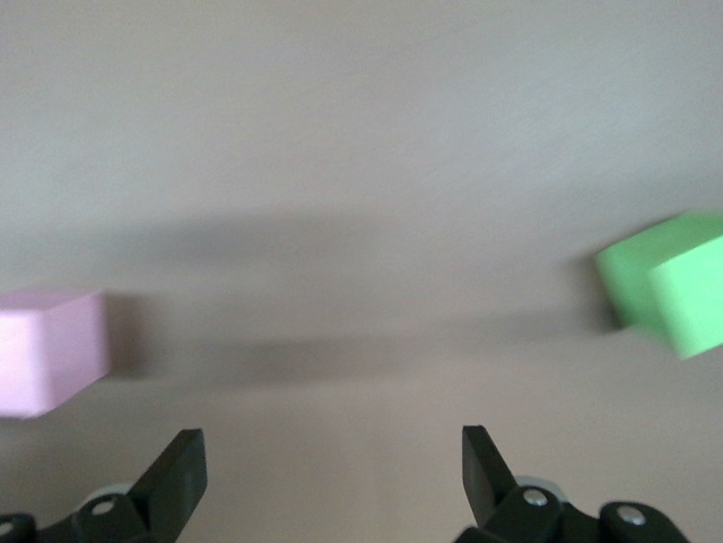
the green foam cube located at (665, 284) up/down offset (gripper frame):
up 4.5 centimetres
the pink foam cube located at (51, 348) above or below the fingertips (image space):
above
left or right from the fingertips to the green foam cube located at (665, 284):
right
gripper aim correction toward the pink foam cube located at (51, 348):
left 18.1 centimetres / up 0.1 centimetres
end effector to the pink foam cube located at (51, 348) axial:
10.5 centimetres
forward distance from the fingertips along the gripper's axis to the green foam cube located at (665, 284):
7.5 centimetres
